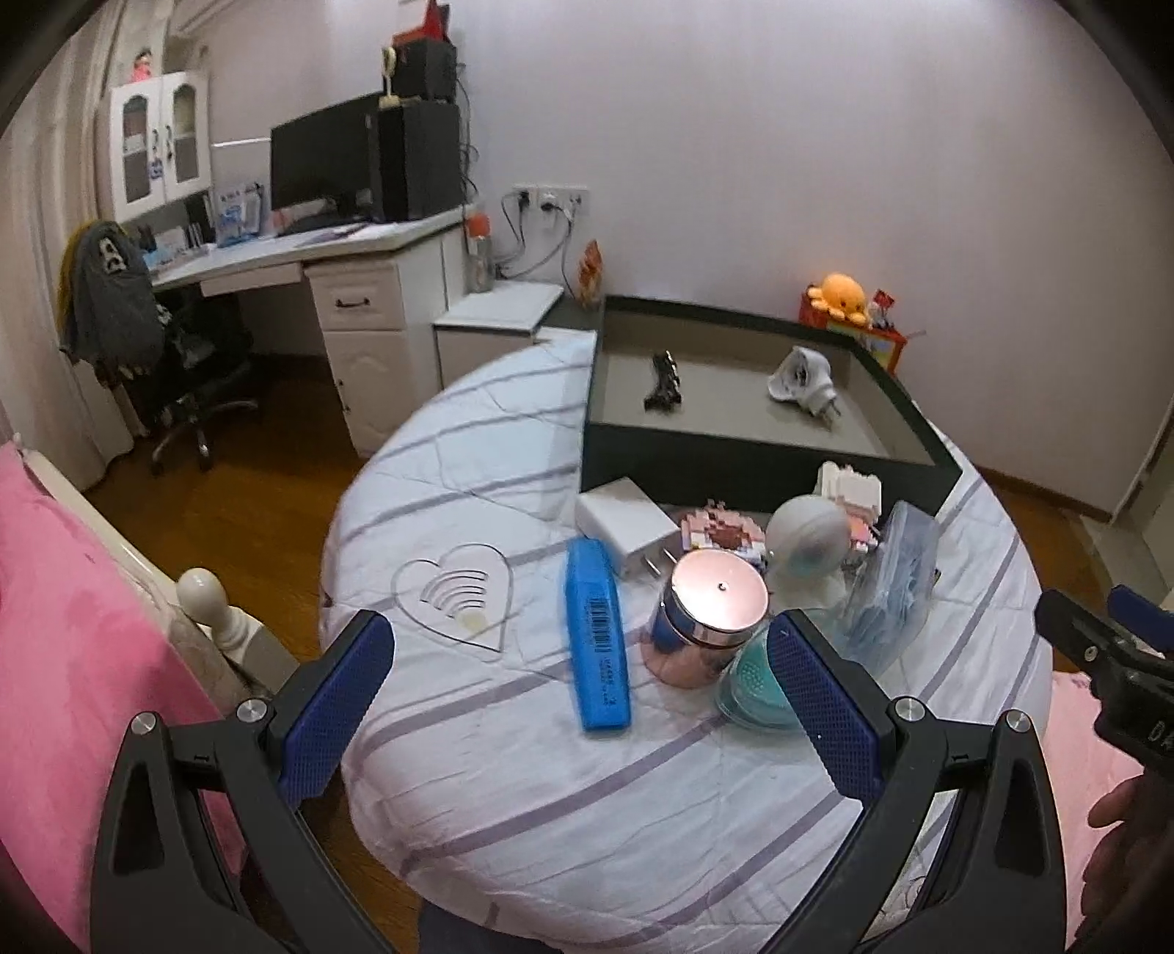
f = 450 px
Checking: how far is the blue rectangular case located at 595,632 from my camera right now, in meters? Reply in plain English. The blue rectangular case located at 595,632 lies at roughly 0.199 m from the camera.
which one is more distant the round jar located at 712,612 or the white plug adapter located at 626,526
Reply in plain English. From the camera's viewpoint, the farther of the round jar located at 712,612 and the white plug adapter located at 626,526 is the white plug adapter.
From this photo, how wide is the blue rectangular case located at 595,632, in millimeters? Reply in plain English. A grasp on the blue rectangular case located at 595,632 requires a jaw opening of about 25 mm.
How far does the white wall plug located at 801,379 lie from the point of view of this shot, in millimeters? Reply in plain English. The z-distance from the camera to the white wall plug located at 801,379 is 369 mm.
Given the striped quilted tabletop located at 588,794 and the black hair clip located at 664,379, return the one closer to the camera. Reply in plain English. Of the two, the striped quilted tabletop located at 588,794 and the black hair clip located at 664,379, the one nearest the camera is the striped quilted tabletop.
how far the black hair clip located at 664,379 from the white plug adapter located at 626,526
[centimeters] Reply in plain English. From the black hair clip located at 664,379 to the white plug adapter located at 626,526 it is 18.4 cm.
